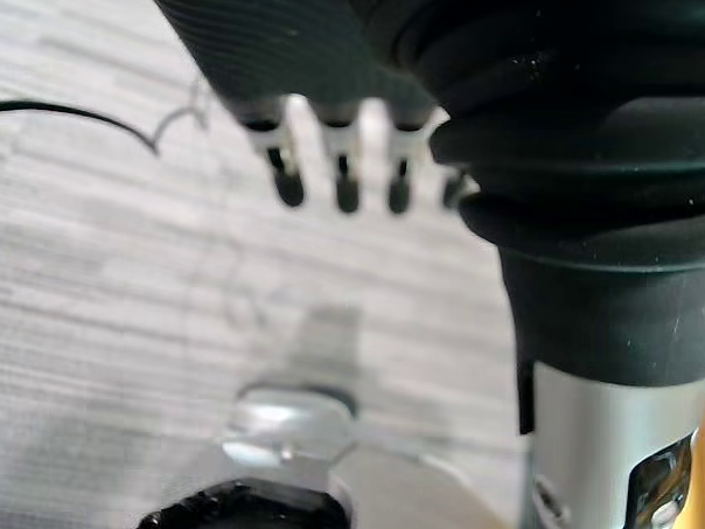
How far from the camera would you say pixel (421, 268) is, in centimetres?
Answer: 68.6 centimetres
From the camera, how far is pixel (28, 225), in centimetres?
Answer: 53.4 centimetres
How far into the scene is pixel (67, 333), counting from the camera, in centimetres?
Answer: 50.7 centimetres
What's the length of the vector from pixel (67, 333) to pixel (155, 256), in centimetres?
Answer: 15.8 centimetres
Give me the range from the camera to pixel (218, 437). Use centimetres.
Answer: 51.7 centimetres
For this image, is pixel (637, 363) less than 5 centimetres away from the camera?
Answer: No
